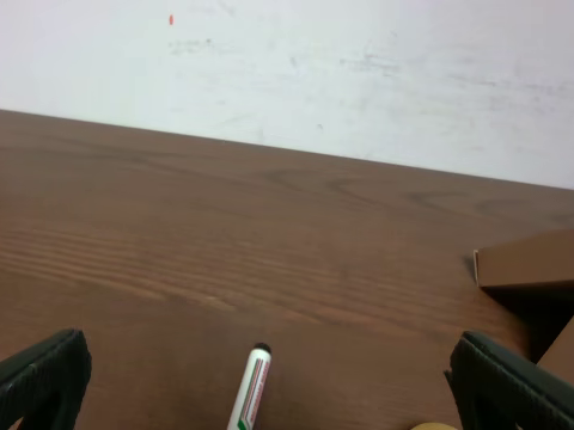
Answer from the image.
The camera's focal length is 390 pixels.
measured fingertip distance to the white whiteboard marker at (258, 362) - 185 millimetres
